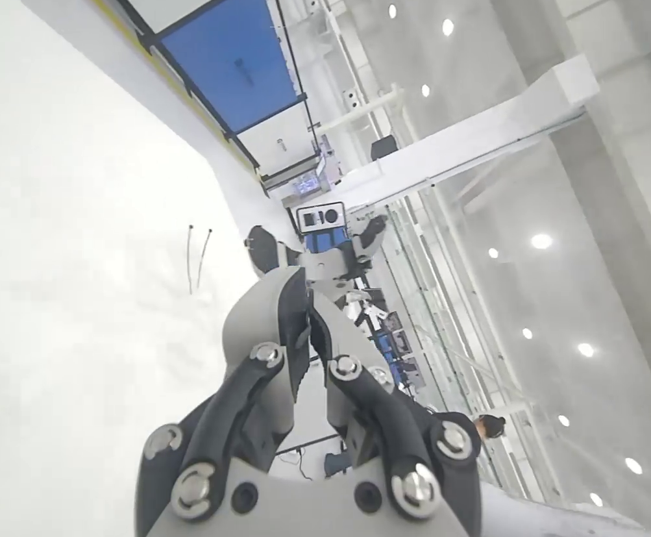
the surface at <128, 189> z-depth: 37.6 cm.
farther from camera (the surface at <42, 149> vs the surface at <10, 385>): The surface at <42, 149>.
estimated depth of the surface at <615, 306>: 308.4 cm.
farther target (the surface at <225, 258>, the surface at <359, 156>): The surface at <359, 156>.
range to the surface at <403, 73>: 498.2 cm.
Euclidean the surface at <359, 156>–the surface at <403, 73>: 137.3 cm.
